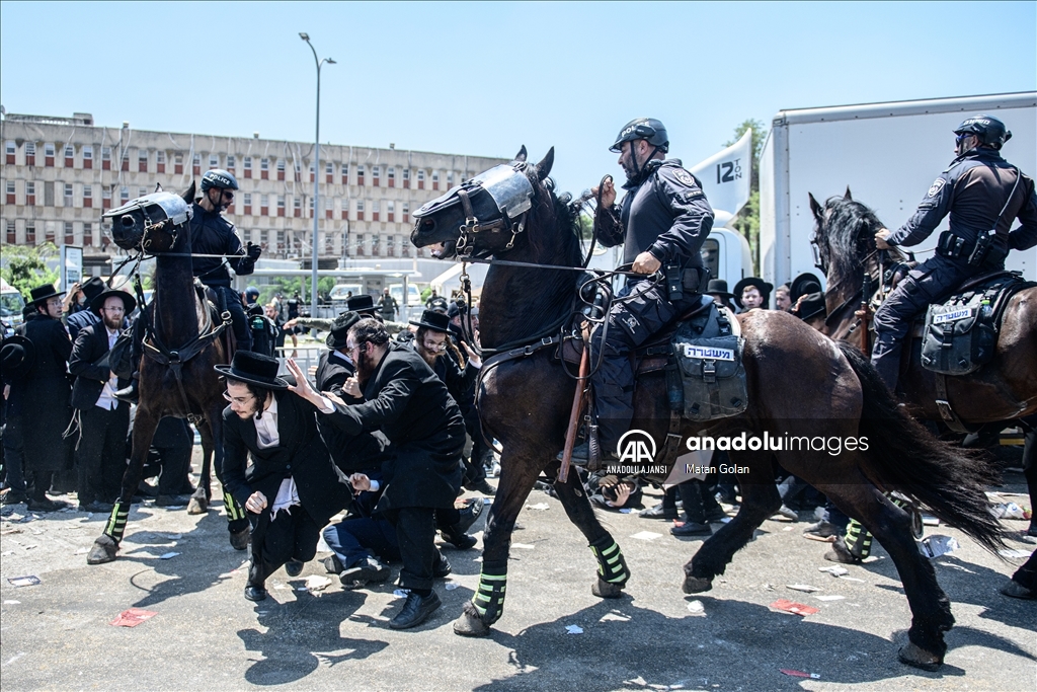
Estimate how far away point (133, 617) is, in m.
5.105
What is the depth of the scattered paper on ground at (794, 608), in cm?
516.8
